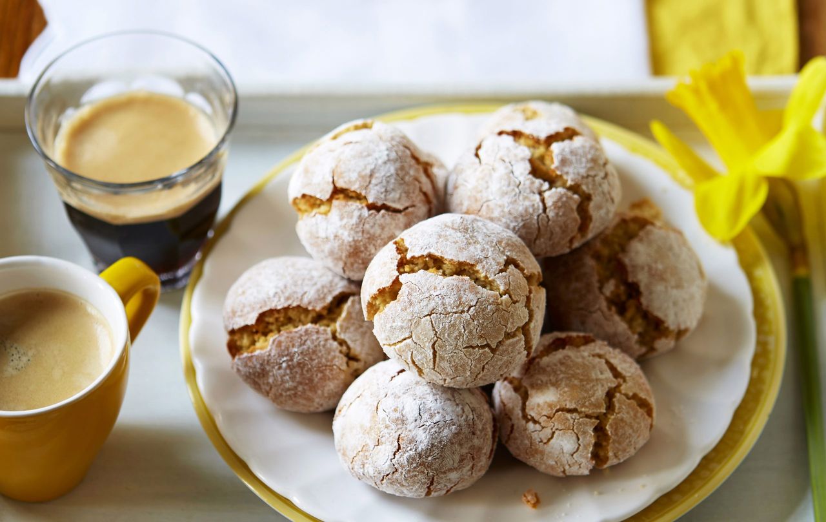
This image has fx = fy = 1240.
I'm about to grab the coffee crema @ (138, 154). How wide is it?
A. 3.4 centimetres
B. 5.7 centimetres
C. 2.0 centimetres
B

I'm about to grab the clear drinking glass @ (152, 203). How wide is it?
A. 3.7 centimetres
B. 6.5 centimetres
B

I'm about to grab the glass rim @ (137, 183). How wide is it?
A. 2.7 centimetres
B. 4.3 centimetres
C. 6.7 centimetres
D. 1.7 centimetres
C

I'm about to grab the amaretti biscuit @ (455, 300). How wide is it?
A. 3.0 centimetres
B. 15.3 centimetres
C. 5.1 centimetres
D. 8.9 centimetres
C

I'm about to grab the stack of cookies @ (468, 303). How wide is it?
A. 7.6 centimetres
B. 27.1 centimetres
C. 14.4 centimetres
C

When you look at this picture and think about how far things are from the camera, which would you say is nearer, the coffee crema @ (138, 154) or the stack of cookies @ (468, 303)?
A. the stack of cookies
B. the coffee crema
A

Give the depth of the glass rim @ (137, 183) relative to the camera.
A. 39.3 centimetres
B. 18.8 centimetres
A

